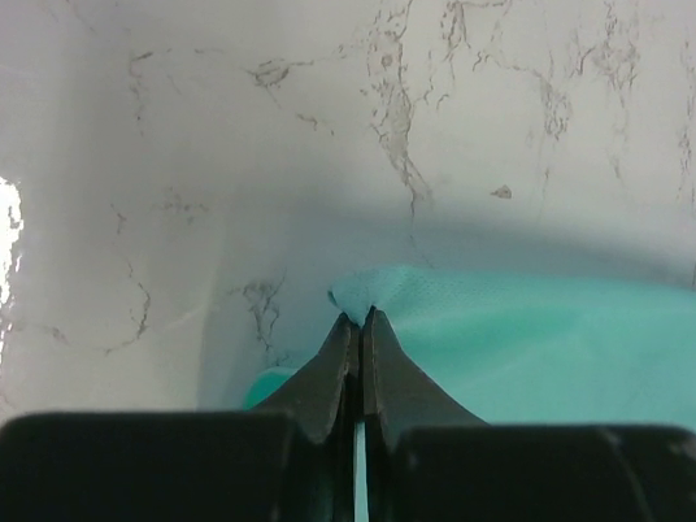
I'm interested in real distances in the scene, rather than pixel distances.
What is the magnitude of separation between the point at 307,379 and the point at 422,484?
0.211 ft

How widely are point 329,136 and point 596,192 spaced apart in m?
0.147

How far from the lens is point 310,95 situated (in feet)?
0.556

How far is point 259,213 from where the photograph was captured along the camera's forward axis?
172mm

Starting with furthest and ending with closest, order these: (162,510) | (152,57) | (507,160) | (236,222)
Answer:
(507,160)
(236,222)
(152,57)
(162,510)

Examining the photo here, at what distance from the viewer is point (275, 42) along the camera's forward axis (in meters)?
0.160

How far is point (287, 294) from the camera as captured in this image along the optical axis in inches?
7.27

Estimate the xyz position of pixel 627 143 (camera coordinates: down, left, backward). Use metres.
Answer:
(-0.059, -0.140, -0.247)

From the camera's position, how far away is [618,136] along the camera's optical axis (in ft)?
0.796

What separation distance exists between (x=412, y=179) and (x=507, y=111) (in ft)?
0.174

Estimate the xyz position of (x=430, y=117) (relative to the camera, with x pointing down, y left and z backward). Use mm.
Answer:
(-55, -31, -192)

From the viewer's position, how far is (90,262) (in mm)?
153

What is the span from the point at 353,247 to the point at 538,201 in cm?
9.5

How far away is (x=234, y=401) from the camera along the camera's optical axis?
186 millimetres

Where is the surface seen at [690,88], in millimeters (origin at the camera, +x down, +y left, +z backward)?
(-91, -180, -258)

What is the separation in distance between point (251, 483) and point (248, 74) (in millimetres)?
148

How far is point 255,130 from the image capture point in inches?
6.47

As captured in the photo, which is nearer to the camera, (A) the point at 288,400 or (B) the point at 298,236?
(A) the point at 288,400

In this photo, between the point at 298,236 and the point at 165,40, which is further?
the point at 298,236

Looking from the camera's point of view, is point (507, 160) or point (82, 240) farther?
point (507, 160)

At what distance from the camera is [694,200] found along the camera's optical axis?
0.937 feet

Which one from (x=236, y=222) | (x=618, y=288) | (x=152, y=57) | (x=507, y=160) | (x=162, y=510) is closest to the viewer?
(x=162, y=510)
